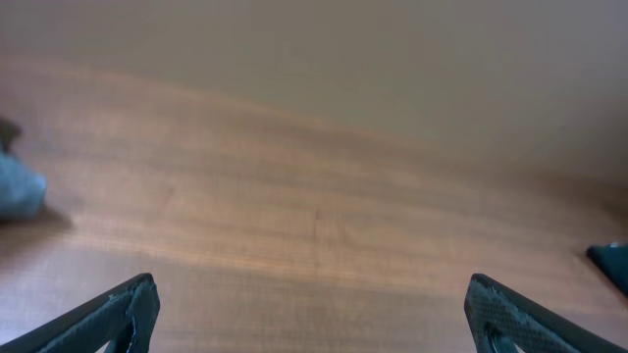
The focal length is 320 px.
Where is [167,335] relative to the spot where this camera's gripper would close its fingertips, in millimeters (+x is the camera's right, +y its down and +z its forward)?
(-105, 80, 132)

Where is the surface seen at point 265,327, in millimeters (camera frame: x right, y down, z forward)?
(-39, 120, 252)

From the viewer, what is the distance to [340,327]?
271 mm

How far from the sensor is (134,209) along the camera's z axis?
1.026 feet

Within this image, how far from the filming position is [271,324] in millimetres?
256

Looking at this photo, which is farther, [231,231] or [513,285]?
[513,285]

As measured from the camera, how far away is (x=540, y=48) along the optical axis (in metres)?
0.552

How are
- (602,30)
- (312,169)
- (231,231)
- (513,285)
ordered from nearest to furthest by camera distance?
(231,231) < (513,285) < (312,169) < (602,30)

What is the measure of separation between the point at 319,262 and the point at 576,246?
0.435 m

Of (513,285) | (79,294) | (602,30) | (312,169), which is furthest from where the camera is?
(602,30)

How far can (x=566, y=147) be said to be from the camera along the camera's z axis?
690 mm

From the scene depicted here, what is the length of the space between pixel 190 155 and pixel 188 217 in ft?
0.378

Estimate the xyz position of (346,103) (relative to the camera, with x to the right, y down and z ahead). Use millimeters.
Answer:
(60, -140, 601)

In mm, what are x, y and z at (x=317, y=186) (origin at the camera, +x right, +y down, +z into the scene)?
(3, 12, 430)

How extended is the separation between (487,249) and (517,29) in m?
0.379

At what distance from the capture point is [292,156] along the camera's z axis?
1.564 feet

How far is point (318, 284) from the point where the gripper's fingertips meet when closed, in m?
0.216

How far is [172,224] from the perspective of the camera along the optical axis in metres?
0.311

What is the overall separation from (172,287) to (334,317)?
0.453ft

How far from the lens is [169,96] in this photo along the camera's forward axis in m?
0.525

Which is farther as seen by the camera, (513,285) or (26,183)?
(513,285)

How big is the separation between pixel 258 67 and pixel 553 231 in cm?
55.9

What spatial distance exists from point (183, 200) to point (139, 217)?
46 millimetres

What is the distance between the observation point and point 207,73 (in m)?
0.554

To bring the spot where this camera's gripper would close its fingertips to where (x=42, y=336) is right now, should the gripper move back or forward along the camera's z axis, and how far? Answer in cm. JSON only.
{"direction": "back", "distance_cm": 3.6}

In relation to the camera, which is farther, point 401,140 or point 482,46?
point 401,140

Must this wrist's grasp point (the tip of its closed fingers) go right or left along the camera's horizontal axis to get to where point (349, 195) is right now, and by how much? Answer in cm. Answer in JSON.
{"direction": "right", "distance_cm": 4.8}
